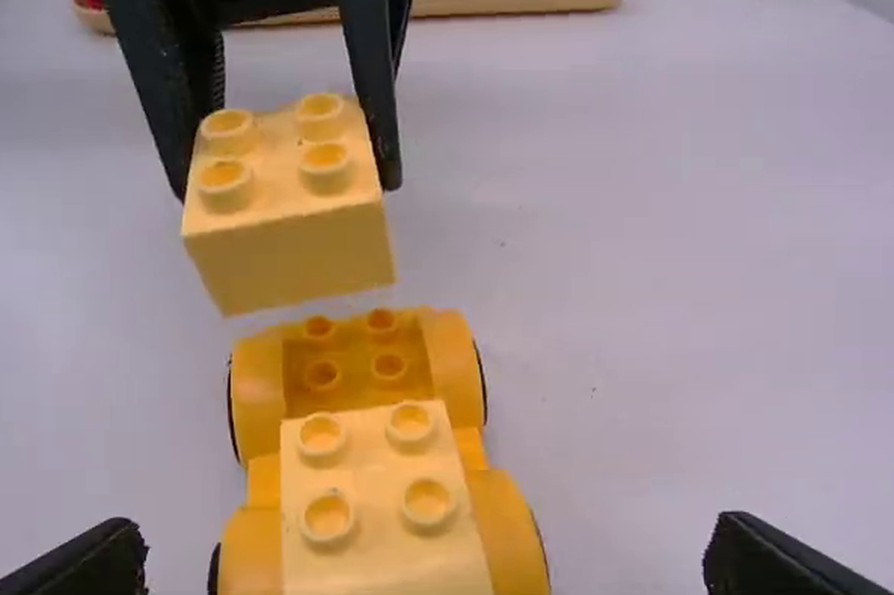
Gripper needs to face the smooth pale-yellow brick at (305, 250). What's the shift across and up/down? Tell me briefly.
Jog 2.0 centimeters to the left and 4.3 centimeters up.
